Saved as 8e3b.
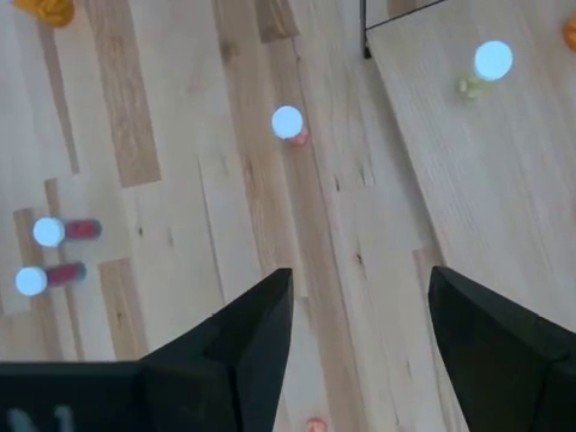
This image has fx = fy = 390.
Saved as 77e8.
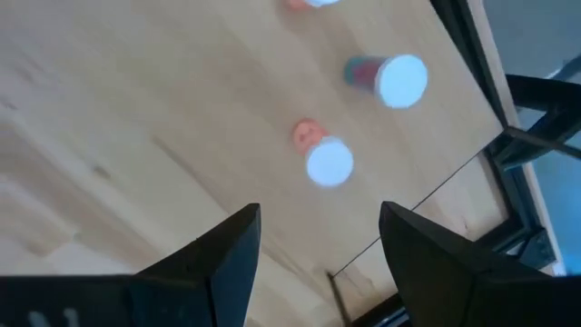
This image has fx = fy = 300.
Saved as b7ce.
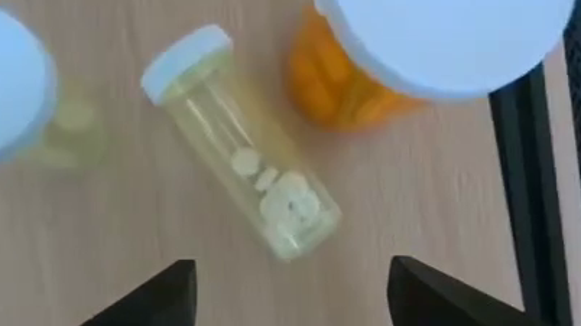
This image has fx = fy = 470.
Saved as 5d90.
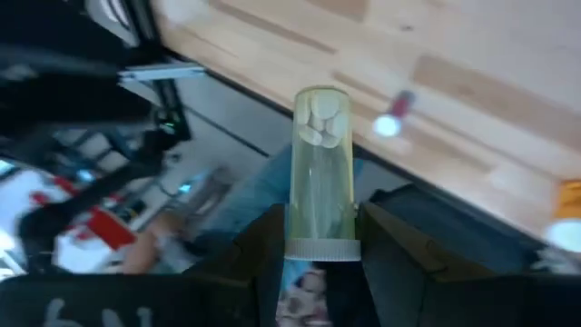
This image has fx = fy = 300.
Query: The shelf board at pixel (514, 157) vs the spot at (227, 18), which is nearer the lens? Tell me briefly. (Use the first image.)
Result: Pretty sure it's the shelf board at pixel (514, 157).
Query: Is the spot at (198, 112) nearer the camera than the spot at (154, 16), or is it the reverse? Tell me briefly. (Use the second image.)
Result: The spot at (154, 16), by the look of it.
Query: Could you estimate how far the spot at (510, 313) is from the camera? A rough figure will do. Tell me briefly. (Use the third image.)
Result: 78 mm.
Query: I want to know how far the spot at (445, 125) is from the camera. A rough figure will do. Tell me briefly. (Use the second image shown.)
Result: It's 236 mm away.
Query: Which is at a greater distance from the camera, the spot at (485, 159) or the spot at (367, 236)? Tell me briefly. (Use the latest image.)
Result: My answer is the spot at (485, 159).
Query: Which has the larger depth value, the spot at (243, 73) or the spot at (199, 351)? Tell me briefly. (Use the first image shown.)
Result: The spot at (243, 73) lies farther out.
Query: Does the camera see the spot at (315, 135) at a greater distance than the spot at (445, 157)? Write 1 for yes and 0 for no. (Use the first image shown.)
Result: 1
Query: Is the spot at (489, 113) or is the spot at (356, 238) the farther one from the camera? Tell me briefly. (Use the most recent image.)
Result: The spot at (489, 113), I'd say.
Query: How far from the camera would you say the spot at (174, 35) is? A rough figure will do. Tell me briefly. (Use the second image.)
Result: Somewhere near 176 mm.
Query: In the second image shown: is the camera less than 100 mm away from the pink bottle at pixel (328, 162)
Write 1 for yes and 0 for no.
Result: 0
